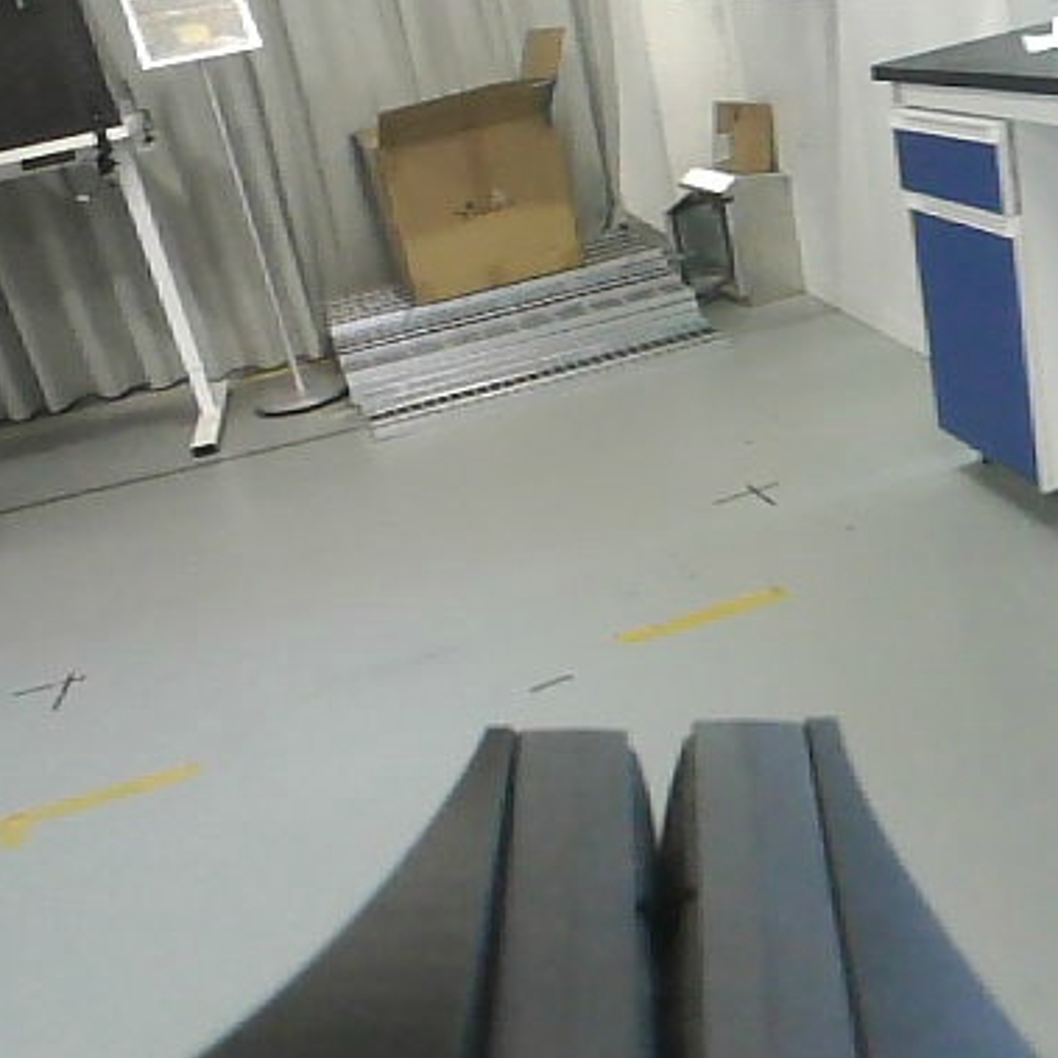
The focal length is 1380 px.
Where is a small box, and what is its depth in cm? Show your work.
Location: (470, 166)
Edges: (461, 92), (508, 282)
Size in the image = √((508 - 461)² + (282 - 92)²) = 196 px
Physical size ≈ 53.1 cm
Distance from the camera = focal length · physical size / size in the image = 1380 · 53.1 / 196 = 373.9 cm
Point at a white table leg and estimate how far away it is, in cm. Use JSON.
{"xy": [207, 392], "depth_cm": 381.0}
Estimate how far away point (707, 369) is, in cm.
348.3
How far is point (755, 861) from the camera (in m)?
0.096
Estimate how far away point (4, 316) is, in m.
4.030
